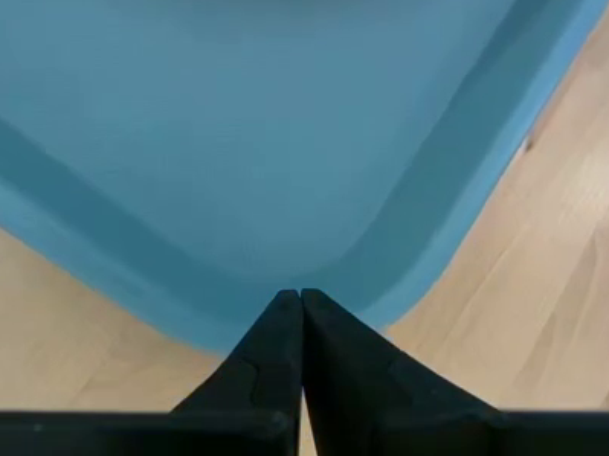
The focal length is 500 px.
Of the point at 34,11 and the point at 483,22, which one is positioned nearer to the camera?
the point at 34,11

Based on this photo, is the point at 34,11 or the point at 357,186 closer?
the point at 34,11

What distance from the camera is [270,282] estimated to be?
0.160 meters

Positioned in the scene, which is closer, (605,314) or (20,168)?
(20,168)

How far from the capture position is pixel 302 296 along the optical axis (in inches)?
4.00

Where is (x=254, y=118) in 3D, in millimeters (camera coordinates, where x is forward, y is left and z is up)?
(154, 16, 34)

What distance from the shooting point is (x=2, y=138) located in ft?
0.403

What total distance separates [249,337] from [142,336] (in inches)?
3.14

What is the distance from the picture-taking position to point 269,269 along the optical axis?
0.160 m

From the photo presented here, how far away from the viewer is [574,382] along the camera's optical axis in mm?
224

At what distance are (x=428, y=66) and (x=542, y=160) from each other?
6.7cm

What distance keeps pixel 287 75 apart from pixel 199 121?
3.3 cm

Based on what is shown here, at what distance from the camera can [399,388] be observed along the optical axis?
65 millimetres

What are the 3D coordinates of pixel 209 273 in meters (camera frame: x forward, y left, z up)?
(0.151, 0.030, -0.014)

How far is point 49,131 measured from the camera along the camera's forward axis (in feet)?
0.427

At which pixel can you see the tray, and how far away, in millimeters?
(209, 128), 149 millimeters

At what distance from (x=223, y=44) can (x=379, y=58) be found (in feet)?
0.180

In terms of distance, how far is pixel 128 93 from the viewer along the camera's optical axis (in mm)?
138
